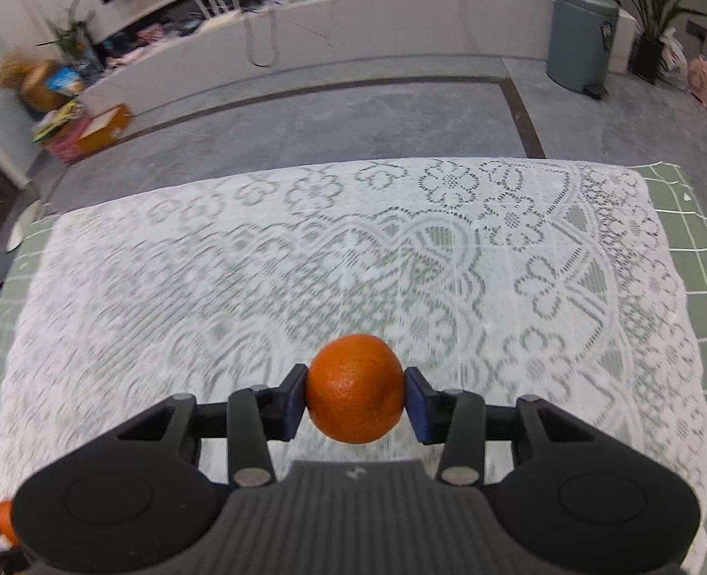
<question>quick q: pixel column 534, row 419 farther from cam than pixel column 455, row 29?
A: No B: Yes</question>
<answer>A</answer>
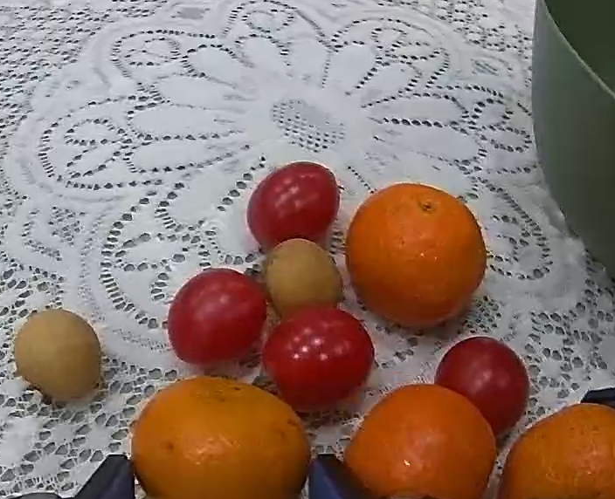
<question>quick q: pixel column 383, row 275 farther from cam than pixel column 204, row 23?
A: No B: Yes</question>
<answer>A</answer>
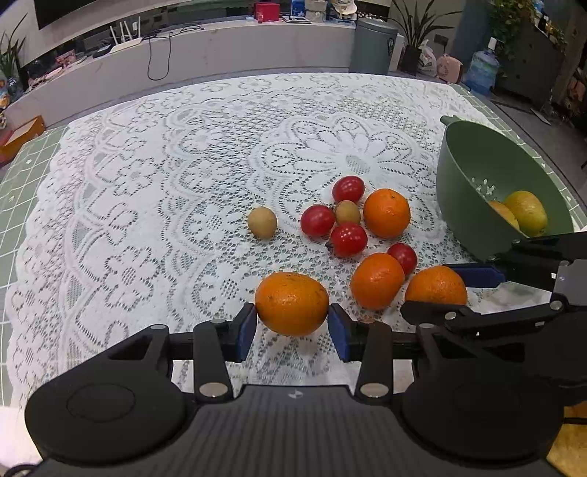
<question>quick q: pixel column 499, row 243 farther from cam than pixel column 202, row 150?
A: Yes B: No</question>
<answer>B</answer>
